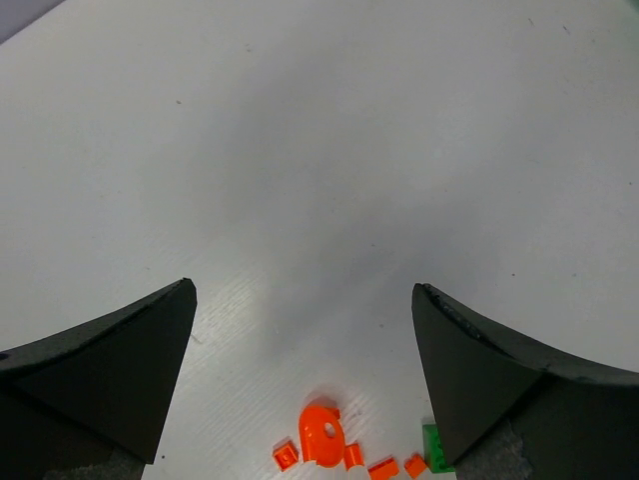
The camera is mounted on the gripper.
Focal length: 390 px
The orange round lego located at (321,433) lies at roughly 31.5 cm from the camera.
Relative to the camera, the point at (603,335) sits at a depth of 34.8 cm.
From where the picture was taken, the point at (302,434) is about 32.1 cm away.
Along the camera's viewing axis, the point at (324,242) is 34.5 cm out.
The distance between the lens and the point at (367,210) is 35.0 cm.
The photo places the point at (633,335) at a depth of 34.9 cm.
